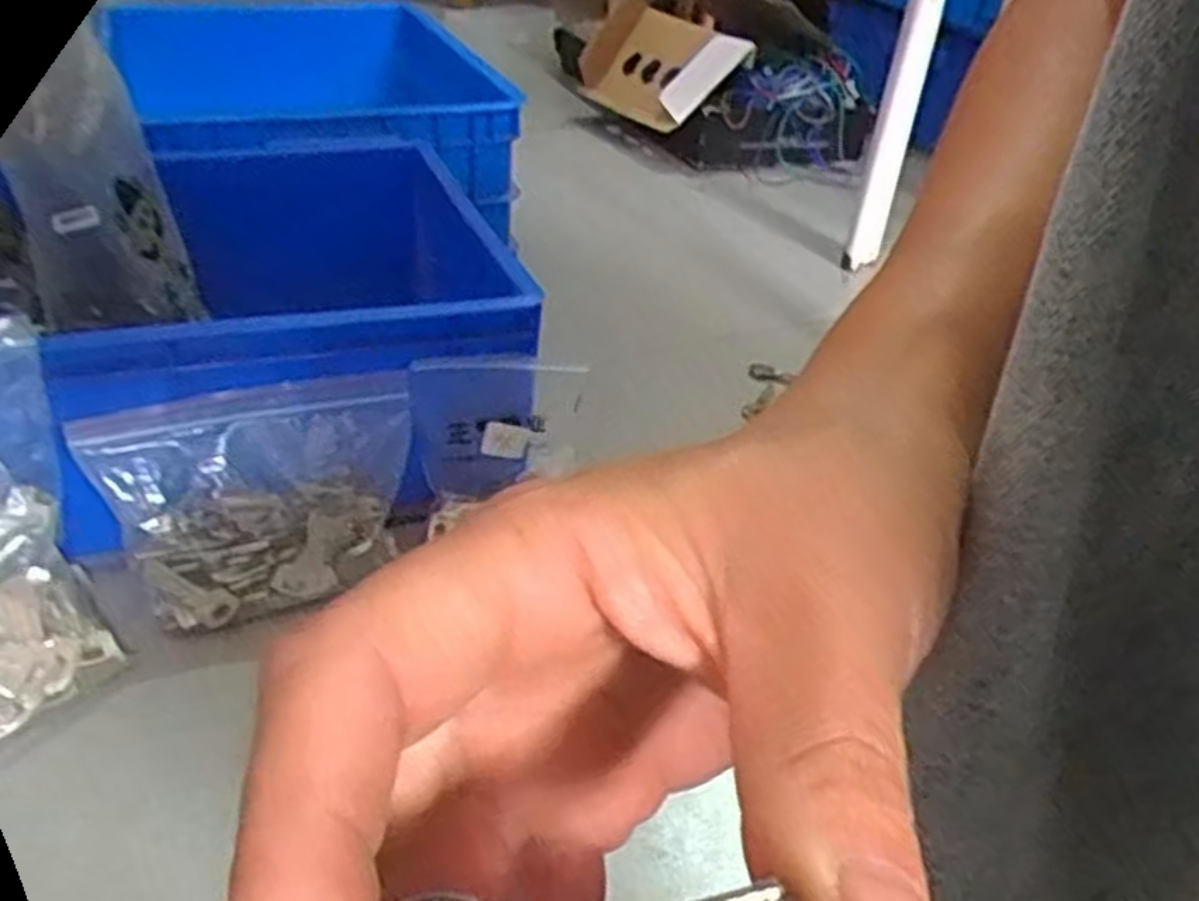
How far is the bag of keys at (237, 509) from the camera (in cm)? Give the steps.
Edge pixels: (67, 447), (409, 447)
Actual size ≈ 17.9 cm
Size in the image = 409 - 67 = 342 px
Focal length ≈ 1040 px
Distance from the camera = focal length * actual size / size in the image = 1040 * 17.9 / 342 = 54.4 cm
